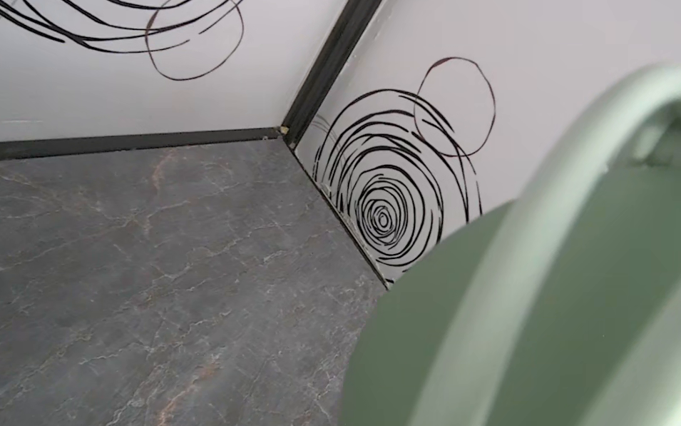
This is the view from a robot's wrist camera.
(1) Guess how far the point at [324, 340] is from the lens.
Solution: The point at [324, 340] sits about 0.548 metres away.
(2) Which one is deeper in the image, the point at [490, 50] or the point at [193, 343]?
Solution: The point at [490, 50], it's more distant.
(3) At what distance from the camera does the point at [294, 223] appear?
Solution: 0.647 metres from the camera.
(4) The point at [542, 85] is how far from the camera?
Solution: Looks like 0.545 metres.
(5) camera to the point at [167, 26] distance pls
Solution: Close to 0.541 metres.
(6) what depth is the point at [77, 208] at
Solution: 0.493 metres.
